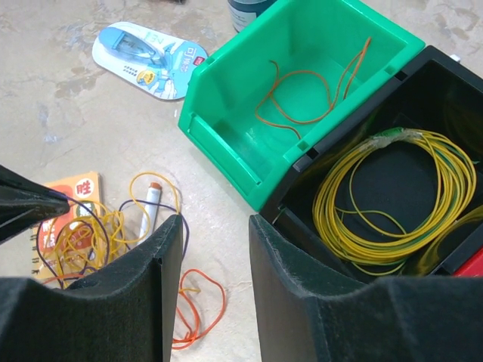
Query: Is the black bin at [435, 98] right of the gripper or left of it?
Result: right
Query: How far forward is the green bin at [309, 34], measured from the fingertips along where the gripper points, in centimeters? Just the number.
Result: 23.8
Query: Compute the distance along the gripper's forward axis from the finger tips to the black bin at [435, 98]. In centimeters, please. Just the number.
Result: 13.9
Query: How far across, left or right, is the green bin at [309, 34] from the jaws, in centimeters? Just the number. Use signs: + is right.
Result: 9.2
